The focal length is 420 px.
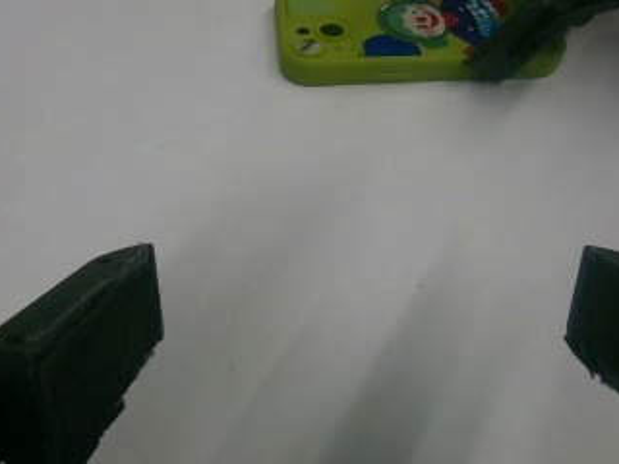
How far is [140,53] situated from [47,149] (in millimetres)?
73

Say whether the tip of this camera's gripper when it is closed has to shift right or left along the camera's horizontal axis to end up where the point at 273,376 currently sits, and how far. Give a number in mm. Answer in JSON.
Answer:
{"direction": "left", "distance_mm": 26}

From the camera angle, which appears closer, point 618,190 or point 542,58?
point 618,190

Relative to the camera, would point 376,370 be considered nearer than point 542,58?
Yes

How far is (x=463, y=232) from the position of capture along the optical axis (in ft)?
0.55

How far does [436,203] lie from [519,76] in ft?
0.33

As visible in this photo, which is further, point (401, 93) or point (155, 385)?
point (401, 93)

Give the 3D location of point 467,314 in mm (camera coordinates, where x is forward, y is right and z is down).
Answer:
(150, 57, 30)

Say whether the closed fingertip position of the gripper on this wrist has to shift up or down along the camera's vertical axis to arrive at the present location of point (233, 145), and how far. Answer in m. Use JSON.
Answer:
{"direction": "up", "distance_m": 0.046}

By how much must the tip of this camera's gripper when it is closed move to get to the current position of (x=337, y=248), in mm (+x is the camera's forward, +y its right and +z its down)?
(50, -3, -1)

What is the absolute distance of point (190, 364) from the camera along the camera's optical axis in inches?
5.50

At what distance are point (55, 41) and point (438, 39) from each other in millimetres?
201

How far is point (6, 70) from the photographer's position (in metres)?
0.21

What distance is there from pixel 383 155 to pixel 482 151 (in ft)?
0.15

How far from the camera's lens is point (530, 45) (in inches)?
7.49

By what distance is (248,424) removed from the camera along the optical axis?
0.13m

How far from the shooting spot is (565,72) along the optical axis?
0.22 m

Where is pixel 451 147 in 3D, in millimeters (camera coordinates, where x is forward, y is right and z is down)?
(192, 66, -39)

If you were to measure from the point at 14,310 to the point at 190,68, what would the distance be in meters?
0.14

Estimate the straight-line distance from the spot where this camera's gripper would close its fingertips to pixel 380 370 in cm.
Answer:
4.8

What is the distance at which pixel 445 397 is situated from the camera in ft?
0.44

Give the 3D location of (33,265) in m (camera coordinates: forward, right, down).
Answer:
(0.157, -0.101, 0.012)

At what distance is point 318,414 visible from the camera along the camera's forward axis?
0.433 ft

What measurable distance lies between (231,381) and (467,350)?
0.08 meters

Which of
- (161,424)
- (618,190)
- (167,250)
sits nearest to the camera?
(161,424)

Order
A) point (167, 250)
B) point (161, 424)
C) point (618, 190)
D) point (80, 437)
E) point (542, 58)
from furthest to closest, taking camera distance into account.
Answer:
1. point (542, 58)
2. point (618, 190)
3. point (167, 250)
4. point (161, 424)
5. point (80, 437)

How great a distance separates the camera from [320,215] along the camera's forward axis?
171mm
